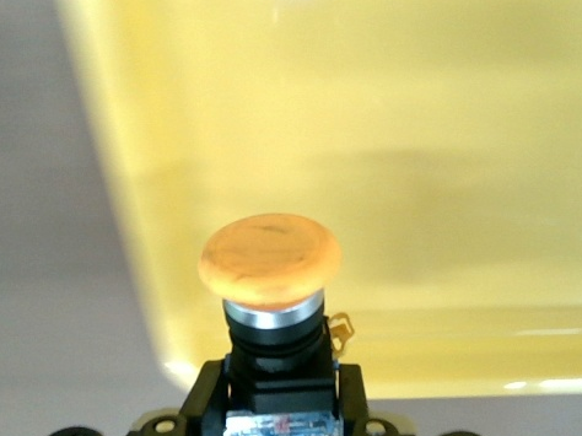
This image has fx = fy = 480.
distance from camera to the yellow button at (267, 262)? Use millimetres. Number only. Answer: 128
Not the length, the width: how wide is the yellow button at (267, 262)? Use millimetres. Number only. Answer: 38
